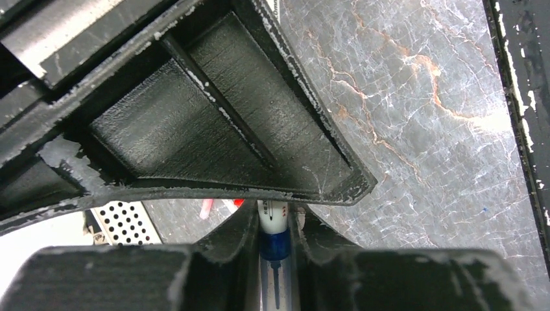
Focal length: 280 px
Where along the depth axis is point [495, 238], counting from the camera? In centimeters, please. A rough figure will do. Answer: 27 centimeters
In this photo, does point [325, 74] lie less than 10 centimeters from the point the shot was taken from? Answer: No
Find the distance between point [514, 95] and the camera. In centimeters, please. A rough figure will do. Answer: 23 centimeters
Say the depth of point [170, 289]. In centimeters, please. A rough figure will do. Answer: 3 centimeters
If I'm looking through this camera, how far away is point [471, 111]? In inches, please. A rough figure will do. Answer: 10 inches
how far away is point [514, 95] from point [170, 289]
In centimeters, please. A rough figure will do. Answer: 29 centimeters
